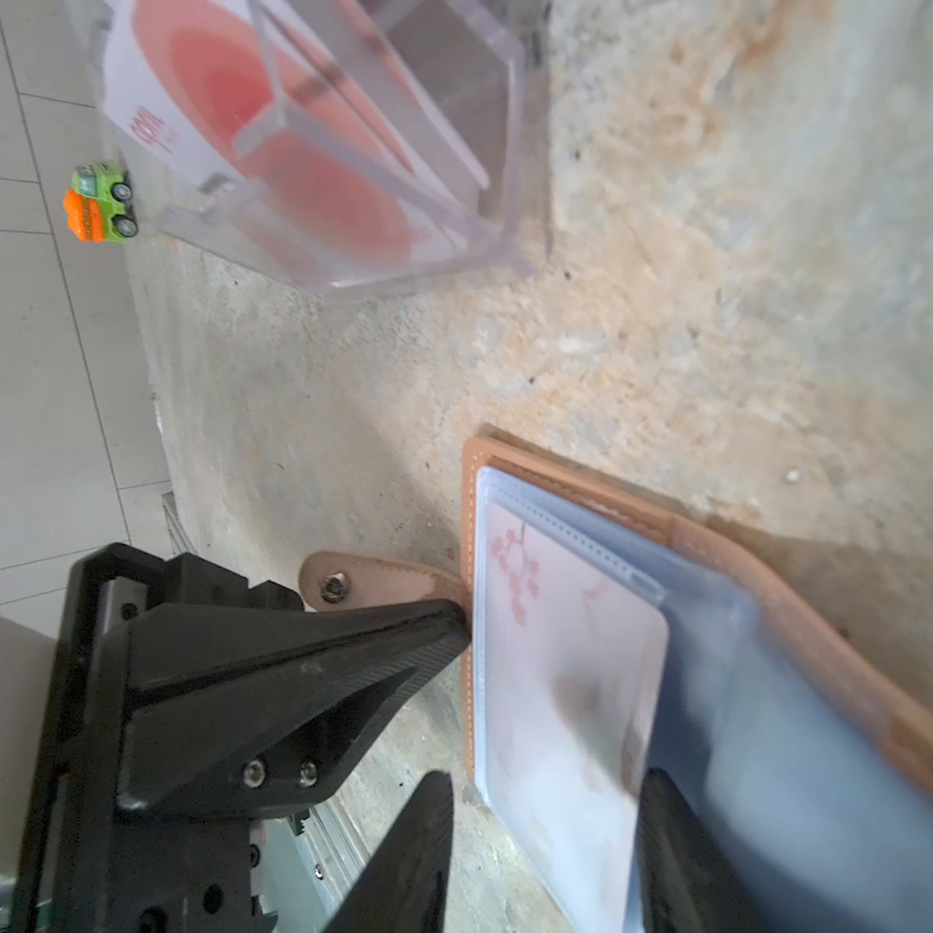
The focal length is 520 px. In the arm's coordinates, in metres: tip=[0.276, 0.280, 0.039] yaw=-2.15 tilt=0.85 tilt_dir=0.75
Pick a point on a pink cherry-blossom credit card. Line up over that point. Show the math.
Pink cherry-blossom credit card: pixel (567, 686)
Going straight down, the gripper lands at: (620, 735)
Offset right in the image ≈ -0.016 m
Offset up in the image ≈ 0.003 m
Image right, in the arm's axes = (cos(yaw), sin(yaw)) = (cos(-2.15), sin(-2.15)) = (-0.547, -0.837)
Image up, in the arm's axes = (-sin(yaw), cos(yaw)) = (0.837, -0.547)
Move = offset right · image right + offset up · image up = -0.016 · (-0.547, -0.837) + 0.003 · (0.837, -0.547) = (0.011, 0.012) m
Target = tip + move = (0.276, 0.280) + (0.011, 0.012) = (0.287, 0.292) m
Distance to move = √(0.011² + 0.012²) = 0.016 m
Lined up before the move (within 0.02 m)? 0.016 < 0.02, so yes
